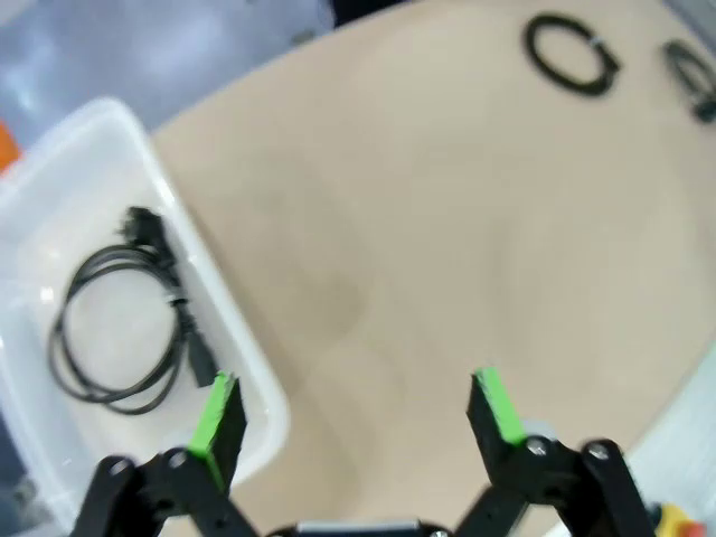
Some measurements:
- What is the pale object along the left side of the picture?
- A white plastic bin
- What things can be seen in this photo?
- A tan tabletop, a white plastic bin, several black cables and a black gripper with green pads are in view.
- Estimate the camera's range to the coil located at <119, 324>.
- 13.6 inches
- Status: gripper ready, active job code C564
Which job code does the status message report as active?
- C564
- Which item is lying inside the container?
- A coiled black power cord
